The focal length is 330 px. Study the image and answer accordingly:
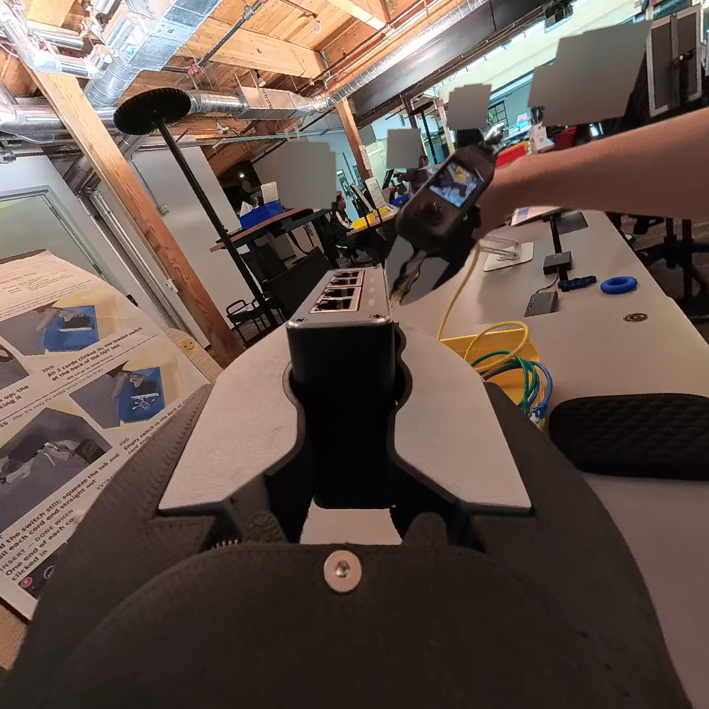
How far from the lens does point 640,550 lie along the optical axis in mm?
315

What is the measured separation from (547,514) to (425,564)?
0.090 feet

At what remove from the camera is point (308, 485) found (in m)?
0.080

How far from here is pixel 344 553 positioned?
0.053 m

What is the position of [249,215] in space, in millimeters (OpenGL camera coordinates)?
(-778, 1033, -2365)

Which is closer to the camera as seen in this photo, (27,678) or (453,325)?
(27,678)

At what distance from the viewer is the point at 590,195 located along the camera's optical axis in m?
0.316

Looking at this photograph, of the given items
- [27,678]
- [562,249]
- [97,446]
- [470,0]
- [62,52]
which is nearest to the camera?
[27,678]

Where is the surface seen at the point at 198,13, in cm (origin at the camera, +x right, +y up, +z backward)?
(-108.1, 236.3, -217.4)

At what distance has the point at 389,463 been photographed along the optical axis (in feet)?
0.243

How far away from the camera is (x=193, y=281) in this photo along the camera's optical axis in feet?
9.581

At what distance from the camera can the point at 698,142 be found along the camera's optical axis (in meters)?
0.261

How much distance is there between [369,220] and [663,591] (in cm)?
439.5

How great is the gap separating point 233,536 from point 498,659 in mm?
49

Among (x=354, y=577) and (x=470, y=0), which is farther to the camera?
(x=470, y=0)

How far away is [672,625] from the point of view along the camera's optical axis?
26.7 centimetres

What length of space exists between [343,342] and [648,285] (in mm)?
941

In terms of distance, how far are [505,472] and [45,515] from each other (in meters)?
0.452

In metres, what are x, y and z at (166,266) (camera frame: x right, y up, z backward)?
(-1.640, 0.774, -2.791)

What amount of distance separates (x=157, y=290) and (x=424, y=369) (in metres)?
5.156

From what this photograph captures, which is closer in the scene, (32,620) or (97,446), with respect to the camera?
(32,620)

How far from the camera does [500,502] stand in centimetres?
6.4

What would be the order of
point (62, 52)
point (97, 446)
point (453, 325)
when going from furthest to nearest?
point (62, 52) > point (453, 325) > point (97, 446)
